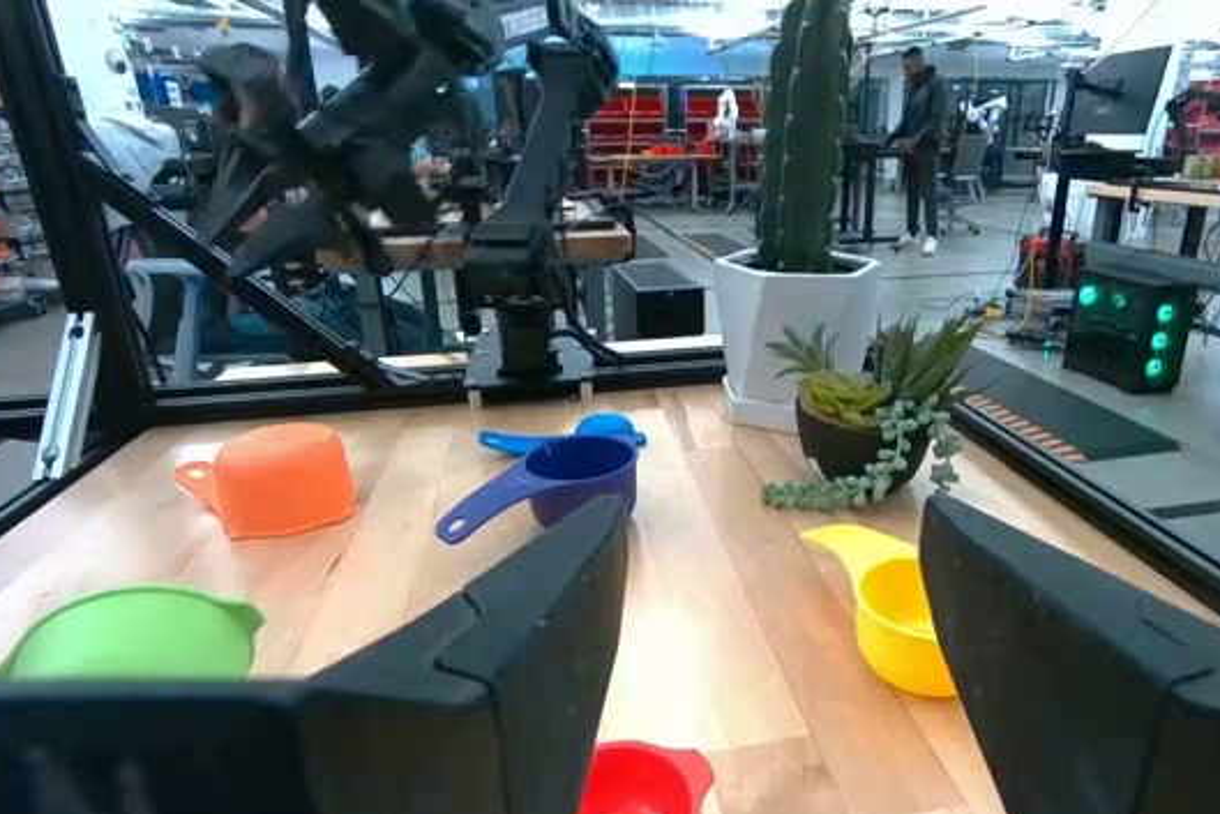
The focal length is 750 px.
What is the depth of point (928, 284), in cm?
475.5
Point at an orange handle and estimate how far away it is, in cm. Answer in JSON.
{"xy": [194, 473], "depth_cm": 56.2}
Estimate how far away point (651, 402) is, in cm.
72.9
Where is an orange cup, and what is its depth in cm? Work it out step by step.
Pixel: (277, 487)
Endpoints: (252, 432), (280, 534)
Size in the image = sqrt((280 - 252)^2 + (534 - 432)^2) = 106 px
Real size: about 7.0 cm
Depth = focal length * real size / size in the image = 750 * 7.0 / 106 = 49.5 cm
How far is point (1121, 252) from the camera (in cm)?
372.9
